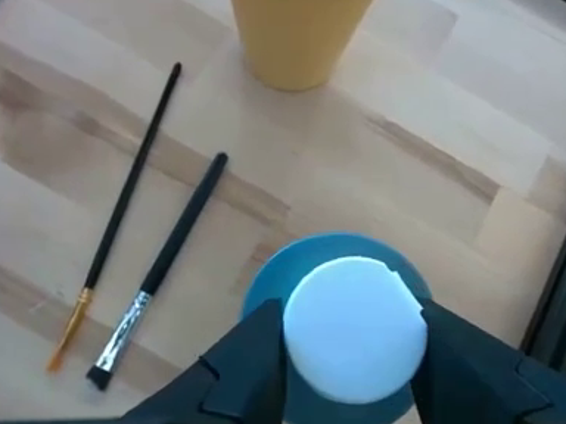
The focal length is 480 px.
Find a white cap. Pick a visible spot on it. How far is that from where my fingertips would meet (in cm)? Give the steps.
Where the fingertips would meet: pixel (358, 323), depth ≈ 10.9 cm
White cap: pixel (354, 324), depth ≈ 9.0 cm
Forward = object depth - fingertip depth = 9.0 - 10.9 = -1.9 cm
Right of the fingertips ≈ -0.2 cm
Down from the fingertips ≈ -0.3 cm
Straight-line distance = sqrt(forward^2 + right^2 + down^2) = sqrt((-1.9)^2 + (-0.2)^2 + (-0.3)^2) = 1.9 cm
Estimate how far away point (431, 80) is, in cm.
28.6
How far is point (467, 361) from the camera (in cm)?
7.4
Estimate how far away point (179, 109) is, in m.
0.26
